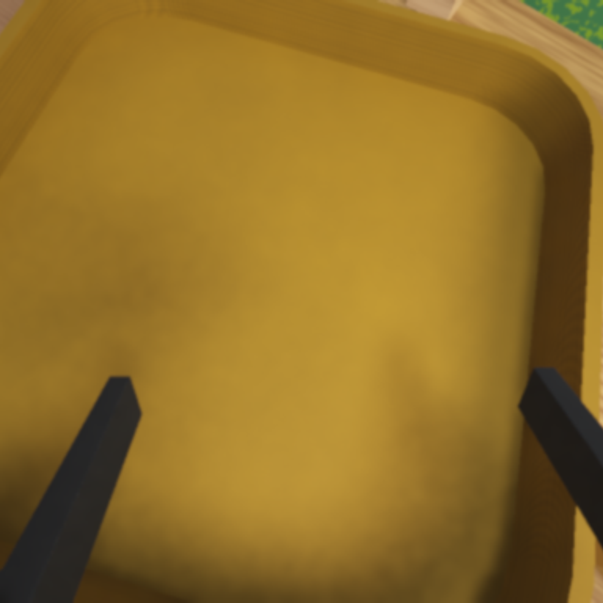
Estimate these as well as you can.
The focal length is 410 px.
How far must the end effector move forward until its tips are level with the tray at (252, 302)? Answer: about 8.6 cm
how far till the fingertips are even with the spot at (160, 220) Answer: about 11.9 cm
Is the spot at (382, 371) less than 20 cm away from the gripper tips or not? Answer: yes
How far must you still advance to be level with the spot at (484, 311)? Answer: about 8.8 cm
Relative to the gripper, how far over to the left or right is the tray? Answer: 3.0 cm left
